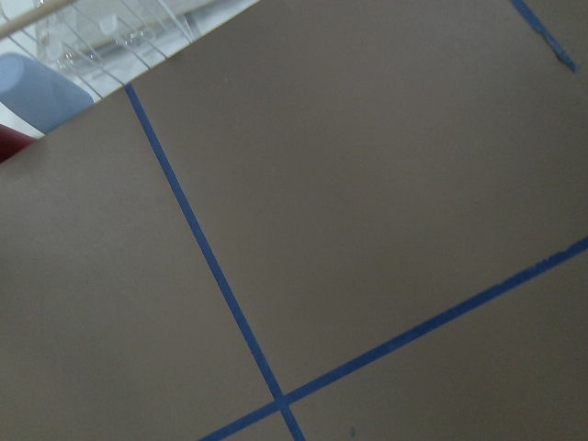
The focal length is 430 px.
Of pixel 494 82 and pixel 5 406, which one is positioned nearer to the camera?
pixel 494 82

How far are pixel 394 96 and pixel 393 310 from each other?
20.1 cm

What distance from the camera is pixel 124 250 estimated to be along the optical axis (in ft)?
1.435

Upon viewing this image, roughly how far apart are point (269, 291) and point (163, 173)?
0.537ft

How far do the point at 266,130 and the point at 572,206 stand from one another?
28.5cm

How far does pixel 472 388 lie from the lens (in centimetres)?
36.5

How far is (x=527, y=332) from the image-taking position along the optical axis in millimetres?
360

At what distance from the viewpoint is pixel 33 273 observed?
17.74 inches

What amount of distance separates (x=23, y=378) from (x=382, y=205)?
0.403 metres

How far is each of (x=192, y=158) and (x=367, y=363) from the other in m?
0.261

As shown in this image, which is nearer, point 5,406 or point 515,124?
point 515,124

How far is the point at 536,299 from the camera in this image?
1.198 ft

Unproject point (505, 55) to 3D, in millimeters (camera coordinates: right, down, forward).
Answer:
(196, -155, 395)

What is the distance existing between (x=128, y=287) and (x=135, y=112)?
0.600ft

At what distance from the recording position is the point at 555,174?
1.228 ft

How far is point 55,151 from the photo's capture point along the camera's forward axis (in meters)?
0.465

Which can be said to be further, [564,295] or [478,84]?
[478,84]

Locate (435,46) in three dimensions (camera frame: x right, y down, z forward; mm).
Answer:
(135, -169, 407)

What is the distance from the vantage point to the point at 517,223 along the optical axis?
1.230ft

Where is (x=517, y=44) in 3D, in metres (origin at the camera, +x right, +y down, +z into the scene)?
(0.207, -0.165, 0.394)

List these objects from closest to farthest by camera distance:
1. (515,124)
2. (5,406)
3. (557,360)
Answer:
(557,360) < (515,124) < (5,406)

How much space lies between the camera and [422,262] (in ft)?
1.263

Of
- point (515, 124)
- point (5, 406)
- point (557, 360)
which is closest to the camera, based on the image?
point (557, 360)
